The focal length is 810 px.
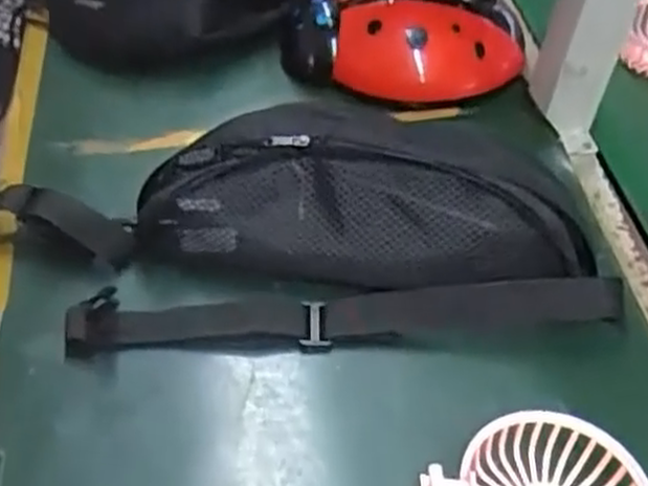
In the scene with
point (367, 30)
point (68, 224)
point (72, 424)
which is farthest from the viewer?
point (367, 30)

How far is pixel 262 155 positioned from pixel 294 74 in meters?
0.187

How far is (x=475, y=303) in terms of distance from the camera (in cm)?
48.2

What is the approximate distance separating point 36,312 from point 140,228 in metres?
0.089

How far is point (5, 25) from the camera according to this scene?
0.894 metres

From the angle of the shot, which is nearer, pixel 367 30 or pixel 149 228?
pixel 149 228

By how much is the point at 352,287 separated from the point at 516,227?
0.336 feet

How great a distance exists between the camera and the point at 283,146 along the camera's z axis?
1.621ft

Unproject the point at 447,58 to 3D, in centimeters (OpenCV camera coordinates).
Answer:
(9.4, -14.2, 63.0)

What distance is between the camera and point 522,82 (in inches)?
24.96

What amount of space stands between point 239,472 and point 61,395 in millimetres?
117

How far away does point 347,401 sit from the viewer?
464 mm

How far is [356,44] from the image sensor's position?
640 millimetres

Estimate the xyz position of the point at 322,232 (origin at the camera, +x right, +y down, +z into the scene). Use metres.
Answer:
(-0.001, -0.007, 0.493)

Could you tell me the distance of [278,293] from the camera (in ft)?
1.654

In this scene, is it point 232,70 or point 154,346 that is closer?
point 154,346

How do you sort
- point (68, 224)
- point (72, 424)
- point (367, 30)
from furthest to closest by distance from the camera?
point (367, 30) → point (68, 224) → point (72, 424)

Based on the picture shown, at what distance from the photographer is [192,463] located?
0.431 meters

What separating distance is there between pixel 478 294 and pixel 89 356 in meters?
0.234

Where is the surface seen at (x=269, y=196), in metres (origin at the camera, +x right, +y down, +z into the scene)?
(-0.034, -0.029, 0.497)

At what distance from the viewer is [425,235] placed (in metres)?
0.487

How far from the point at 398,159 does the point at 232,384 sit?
0.165 m

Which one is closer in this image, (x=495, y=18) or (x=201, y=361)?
(x=201, y=361)
